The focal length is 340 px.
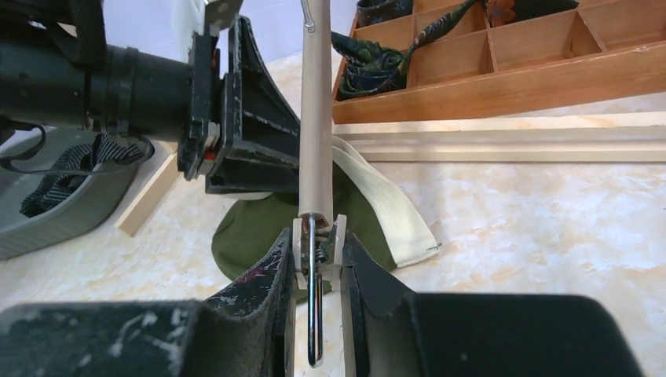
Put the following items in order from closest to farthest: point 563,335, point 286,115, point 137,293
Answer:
point 563,335 → point 286,115 → point 137,293

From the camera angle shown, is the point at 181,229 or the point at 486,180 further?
the point at 181,229

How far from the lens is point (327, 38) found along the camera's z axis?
0.567ft

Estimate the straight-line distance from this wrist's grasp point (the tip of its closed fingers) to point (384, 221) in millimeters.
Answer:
160

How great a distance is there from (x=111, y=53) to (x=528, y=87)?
340 millimetres

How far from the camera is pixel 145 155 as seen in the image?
508 mm

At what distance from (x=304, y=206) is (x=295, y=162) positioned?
4.29 inches

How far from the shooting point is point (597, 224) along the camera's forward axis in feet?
0.813

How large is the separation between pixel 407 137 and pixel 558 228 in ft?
0.473

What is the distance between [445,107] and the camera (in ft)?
1.162

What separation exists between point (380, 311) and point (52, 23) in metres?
0.235

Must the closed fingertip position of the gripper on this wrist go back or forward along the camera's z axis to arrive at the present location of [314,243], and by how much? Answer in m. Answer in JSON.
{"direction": "back", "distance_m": 0.021}

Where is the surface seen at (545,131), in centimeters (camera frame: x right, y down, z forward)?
(16.8, -4.7, 26.7)

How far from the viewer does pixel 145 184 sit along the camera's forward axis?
0.502m

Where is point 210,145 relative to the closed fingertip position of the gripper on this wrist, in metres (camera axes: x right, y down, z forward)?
(-0.073, -0.049, 0.064)

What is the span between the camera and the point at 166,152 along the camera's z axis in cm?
54.1

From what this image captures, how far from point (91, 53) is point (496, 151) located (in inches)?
12.08

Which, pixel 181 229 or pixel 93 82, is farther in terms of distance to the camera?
pixel 181 229

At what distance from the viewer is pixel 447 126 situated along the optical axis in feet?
0.984

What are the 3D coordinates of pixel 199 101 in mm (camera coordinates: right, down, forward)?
(-82, -54, 207)

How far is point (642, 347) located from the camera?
0.032m

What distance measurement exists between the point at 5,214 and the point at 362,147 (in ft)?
2.168

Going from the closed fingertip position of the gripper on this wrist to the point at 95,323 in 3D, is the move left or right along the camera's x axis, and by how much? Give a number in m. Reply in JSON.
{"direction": "left", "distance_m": 0.019}

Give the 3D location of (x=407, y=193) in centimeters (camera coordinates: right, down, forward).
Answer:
(7.1, 0.3, 32.6)

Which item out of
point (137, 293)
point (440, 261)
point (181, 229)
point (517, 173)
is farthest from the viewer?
point (181, 229)

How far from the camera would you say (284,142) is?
238mm
